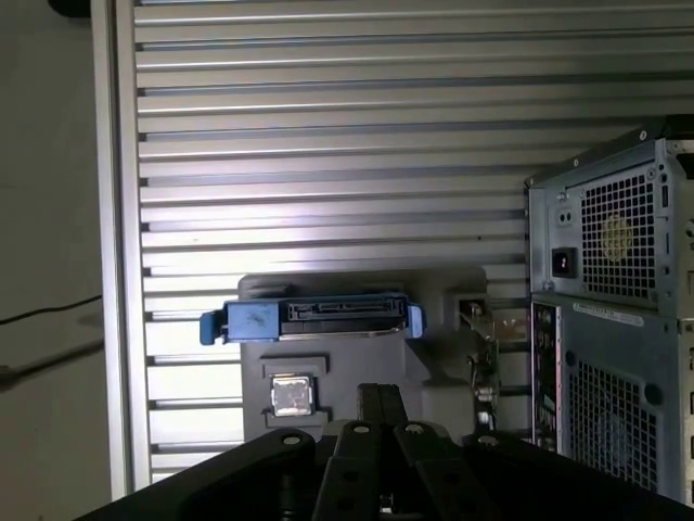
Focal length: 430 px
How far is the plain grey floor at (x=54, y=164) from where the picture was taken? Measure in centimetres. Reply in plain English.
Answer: The plain grey floor at (x=54, y=164) lies at roughly 116.7 cm from the camera.
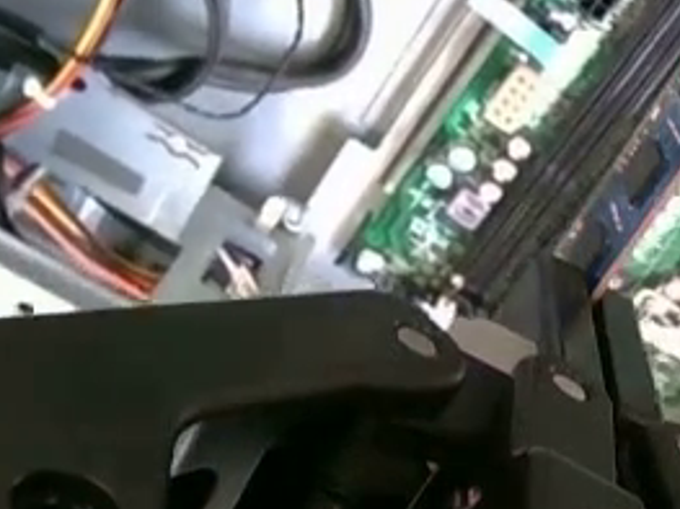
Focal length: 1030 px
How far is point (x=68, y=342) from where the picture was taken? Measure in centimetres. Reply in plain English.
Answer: Point (x=68, y=342) lies at roughly 8.7 cm from the camera.
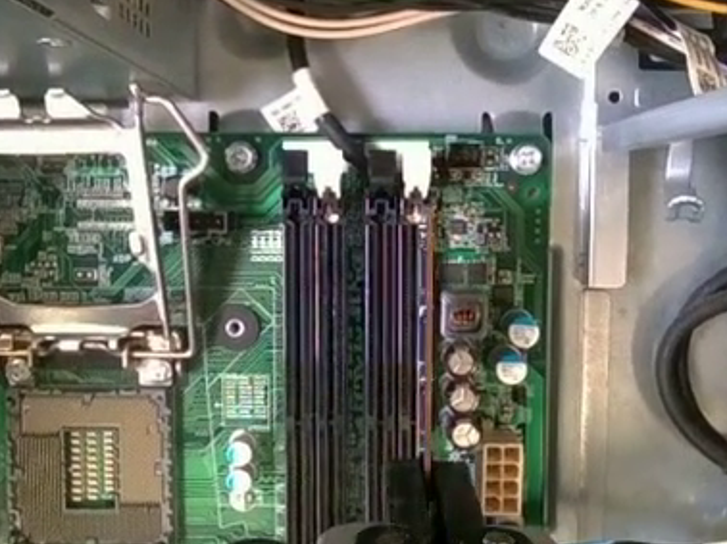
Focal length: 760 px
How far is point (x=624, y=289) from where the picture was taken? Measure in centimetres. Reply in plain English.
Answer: Point (x=624, y=289) lies at roughly 20.8 cm from the camera.
